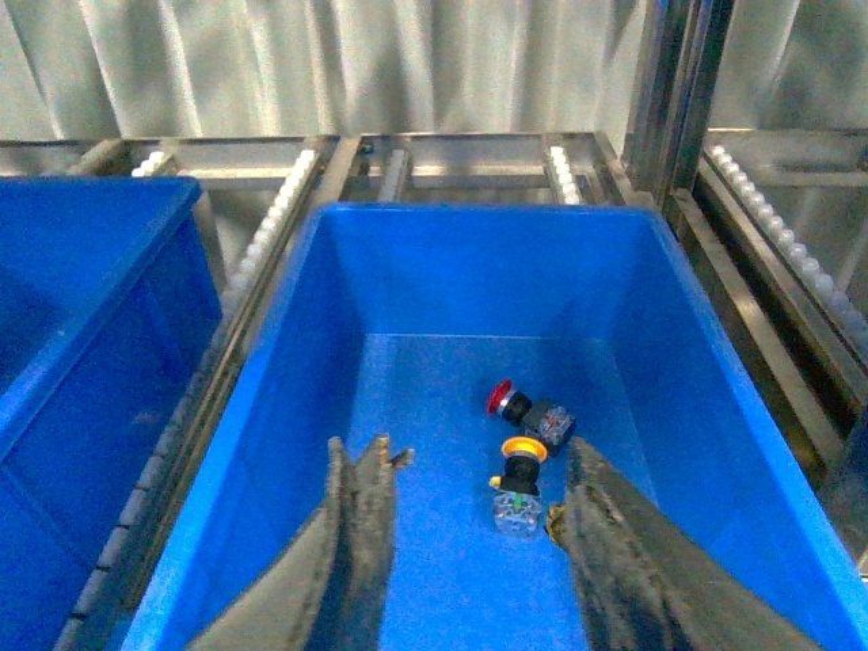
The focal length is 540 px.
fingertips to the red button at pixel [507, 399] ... 430 mm.
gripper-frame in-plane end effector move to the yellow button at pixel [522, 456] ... 67 mm to the right and 256 mm down.
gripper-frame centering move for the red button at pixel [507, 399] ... 62 mm to the right and 249 mm down.
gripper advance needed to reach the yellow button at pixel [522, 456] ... 274 mm.
